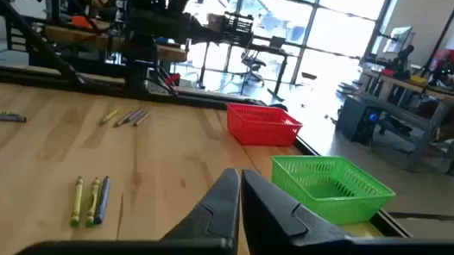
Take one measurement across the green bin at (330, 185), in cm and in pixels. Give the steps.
True size ≈ 14.9 cm
Edges: (285, 156), (373, 214)
Size in the image = √((373 - 285)² + (214 - 156)²) = 105 px
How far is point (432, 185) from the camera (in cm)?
272.5
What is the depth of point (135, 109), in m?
0.647
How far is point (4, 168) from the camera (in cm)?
36.2
